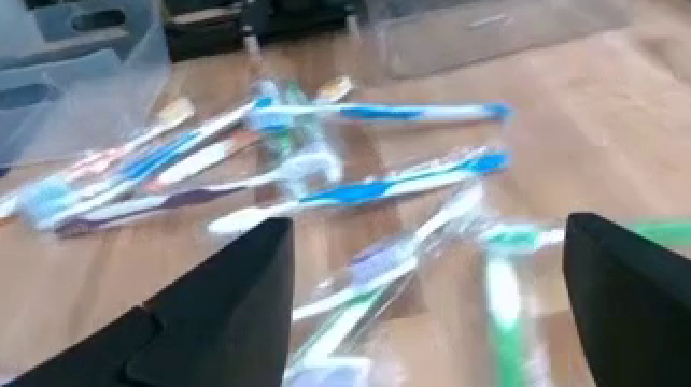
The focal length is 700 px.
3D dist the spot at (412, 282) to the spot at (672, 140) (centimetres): 20
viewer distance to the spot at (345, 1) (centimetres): 71
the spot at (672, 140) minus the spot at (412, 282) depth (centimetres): 6
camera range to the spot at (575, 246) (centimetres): 10
